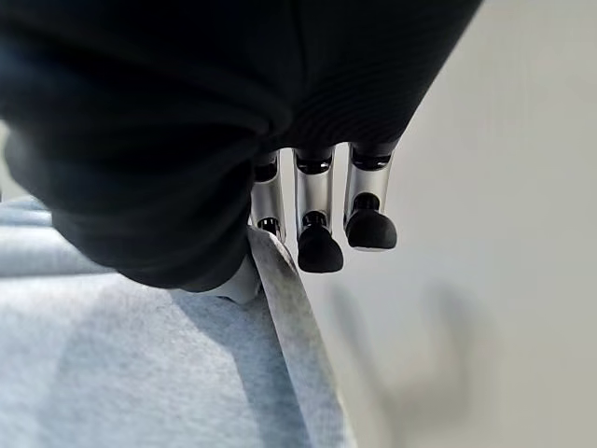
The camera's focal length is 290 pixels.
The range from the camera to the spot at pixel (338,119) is 0.090 meters.
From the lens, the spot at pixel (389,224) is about 0.145 meters away.
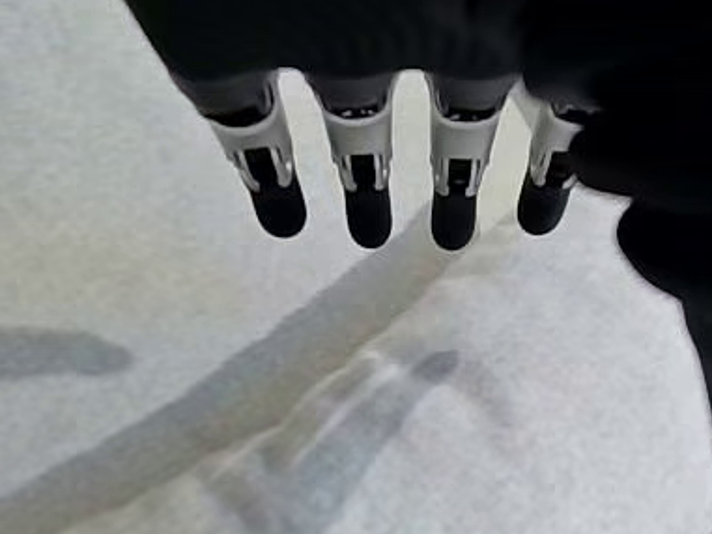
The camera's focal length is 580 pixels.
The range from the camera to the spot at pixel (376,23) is 0.072 meters.
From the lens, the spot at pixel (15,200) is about 0.299 meters away.
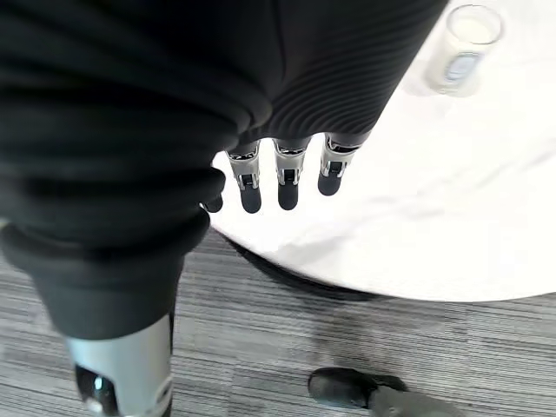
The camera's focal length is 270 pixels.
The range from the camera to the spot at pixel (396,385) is 0.614 meters.
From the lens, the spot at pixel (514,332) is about 0.610 meters away.
